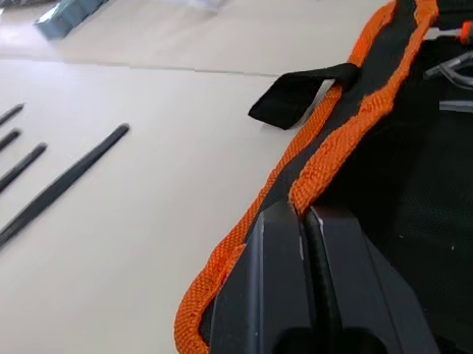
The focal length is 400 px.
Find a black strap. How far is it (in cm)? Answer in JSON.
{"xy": [283, 104], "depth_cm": 19.6}
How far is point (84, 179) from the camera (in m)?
0.235
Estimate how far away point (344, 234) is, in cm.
7.6
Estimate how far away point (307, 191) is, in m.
0.097
